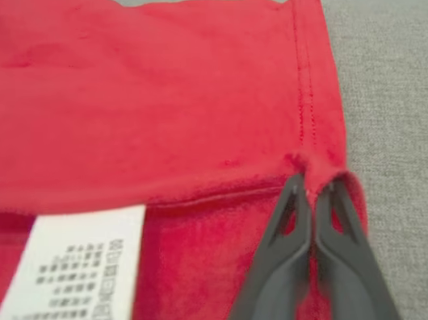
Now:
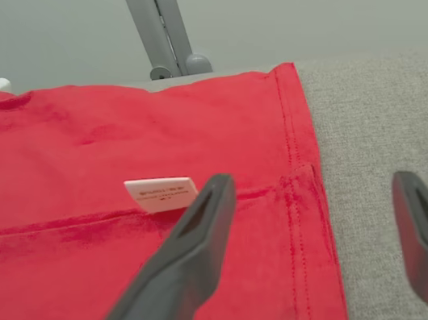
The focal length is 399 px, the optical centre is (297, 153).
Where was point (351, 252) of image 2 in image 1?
hidden
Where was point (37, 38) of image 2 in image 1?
out of view
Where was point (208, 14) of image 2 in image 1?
out of view
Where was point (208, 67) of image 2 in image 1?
out of view
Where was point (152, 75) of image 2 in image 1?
out of view
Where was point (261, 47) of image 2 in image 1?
out of view
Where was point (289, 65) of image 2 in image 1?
out of view
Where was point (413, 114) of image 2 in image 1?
out of view
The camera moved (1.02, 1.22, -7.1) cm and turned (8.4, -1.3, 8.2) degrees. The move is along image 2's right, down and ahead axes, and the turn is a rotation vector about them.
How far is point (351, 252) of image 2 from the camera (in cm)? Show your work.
Same point in image 1: hidden, so can't triangulate
Estimated depth: about 17.7 cm
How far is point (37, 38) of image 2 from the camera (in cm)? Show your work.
Same point in image 1: out of view, so can't triangulate
Estimated depth: about 62.0 cm
